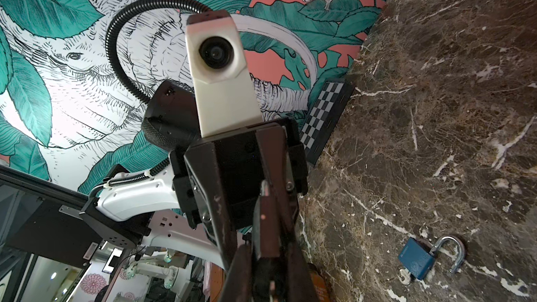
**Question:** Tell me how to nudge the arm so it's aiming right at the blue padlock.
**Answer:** 0.20 m right and 0.20 m down.

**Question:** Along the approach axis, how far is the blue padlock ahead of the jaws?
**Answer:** 0.14 m.

